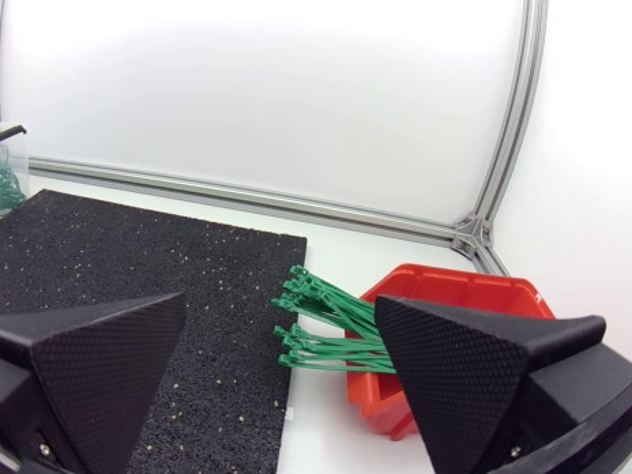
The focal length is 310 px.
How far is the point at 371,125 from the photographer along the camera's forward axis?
0.556m

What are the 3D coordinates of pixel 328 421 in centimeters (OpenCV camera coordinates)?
(1.7, 18.6, 27.3)

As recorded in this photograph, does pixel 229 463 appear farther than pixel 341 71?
No

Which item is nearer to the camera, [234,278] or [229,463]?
[229,463]

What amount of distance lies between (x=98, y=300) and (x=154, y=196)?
1.070 feet

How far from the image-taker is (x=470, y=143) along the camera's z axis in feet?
1.839

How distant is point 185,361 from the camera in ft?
0.934

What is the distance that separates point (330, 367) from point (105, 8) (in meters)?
0.759

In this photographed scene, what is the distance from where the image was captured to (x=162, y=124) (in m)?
0.555

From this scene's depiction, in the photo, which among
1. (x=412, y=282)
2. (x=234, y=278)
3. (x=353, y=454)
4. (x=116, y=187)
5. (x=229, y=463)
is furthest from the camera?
(x=116, y=187)

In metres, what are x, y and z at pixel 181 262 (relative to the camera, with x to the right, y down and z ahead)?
(-0.191, 0.038, 0.414)

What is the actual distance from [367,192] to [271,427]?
487mm

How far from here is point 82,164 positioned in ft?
1.911

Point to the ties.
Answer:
[341,341]

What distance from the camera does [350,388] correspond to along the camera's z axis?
0.257 meters

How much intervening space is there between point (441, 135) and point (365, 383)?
49.5 cm

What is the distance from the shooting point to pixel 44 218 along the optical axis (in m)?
0.411

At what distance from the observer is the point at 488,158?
0.572 m
